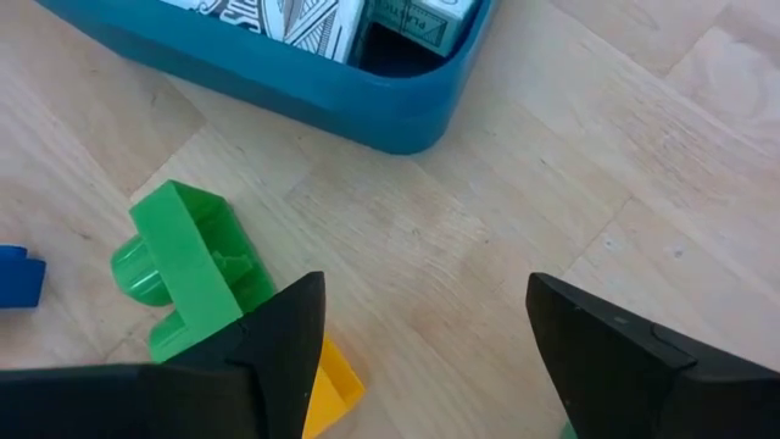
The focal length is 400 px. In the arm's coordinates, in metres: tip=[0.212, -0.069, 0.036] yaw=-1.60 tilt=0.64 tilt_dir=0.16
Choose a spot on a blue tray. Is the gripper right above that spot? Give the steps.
Blue tray: at (383, 104)
Where the gripper would land: (436, 300)
Error right in the image: about -0.011 m
Error up in the image: about 0.049 m
Image right, in the arm's axes = (cos(yaw), sin(yaw)) = (cos(-1.60), sin(-1.60)) = (-0.029, -1.000)
Image up, in the arm's axes = (-sin(yaw), cos(yaw)) = (1.000, -0.029)
Move = error right * image right + error up * image up = -0.011 * (-0.029, -1.000) + 0.049 * (1.000, -0.029) = (0.049, 0.010) m
Target = tip + move = (0.212, -0.069) + (0.049, 0.010) = (0.261, -0.059) m
Distance to move = sqrt(0.049^2 + 0.010^2) = 0.050 m
Lined up (within 0.02 m)? 0.050 >= 0.02, so no
